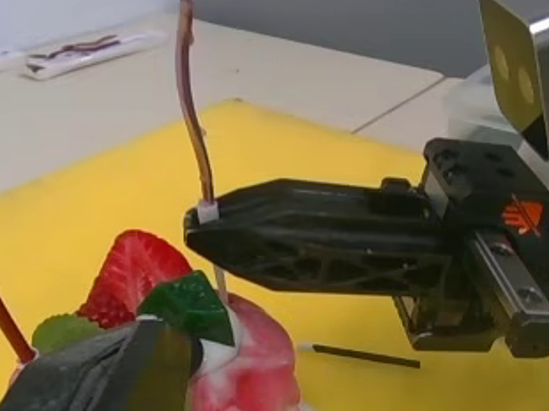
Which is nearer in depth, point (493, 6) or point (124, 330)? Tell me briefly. Point (124, 330) is closer.
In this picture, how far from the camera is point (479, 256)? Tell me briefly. The camera is 18.2 centimetres from point (479, 256).
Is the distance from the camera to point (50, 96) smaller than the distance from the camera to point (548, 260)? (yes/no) No.
